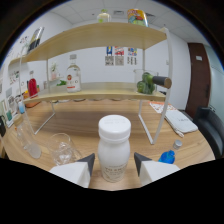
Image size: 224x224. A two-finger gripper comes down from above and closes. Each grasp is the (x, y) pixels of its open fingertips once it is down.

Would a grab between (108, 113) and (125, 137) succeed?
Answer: No

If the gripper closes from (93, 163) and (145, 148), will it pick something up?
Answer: No

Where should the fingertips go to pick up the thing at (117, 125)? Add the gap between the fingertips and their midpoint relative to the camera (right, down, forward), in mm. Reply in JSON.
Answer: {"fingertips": [[91, 142], [136, 142]], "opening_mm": 61, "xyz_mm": [3, 40, 111]}

